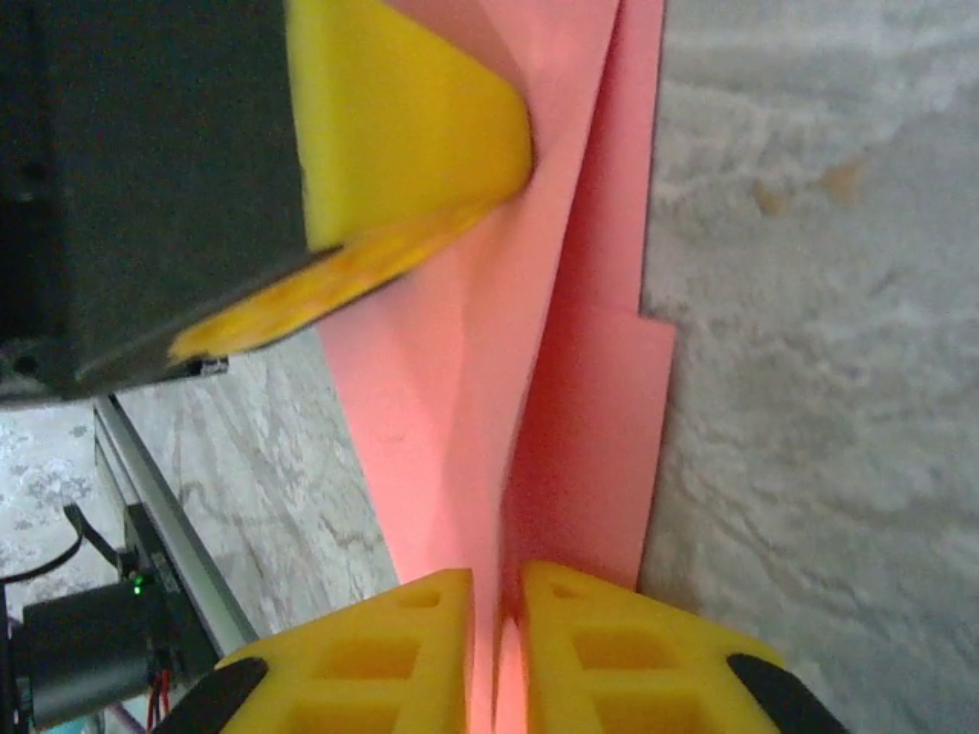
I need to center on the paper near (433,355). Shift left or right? left
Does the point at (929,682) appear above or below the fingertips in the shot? below
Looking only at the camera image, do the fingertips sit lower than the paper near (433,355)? yes
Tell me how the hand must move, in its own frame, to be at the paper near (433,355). 13 mm left, 22 mm up, 41 mm forward
